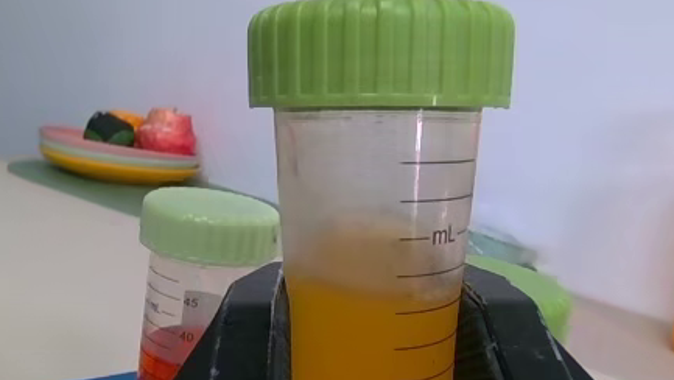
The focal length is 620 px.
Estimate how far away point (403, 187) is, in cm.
7.2
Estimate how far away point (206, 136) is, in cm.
80.6
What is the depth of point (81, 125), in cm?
90.5
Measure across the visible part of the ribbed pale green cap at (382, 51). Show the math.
Actual span: about 3.2 cm
Edges: (248, 51), (512, 51)
Span in pixels = 512 - 248 = 264 px
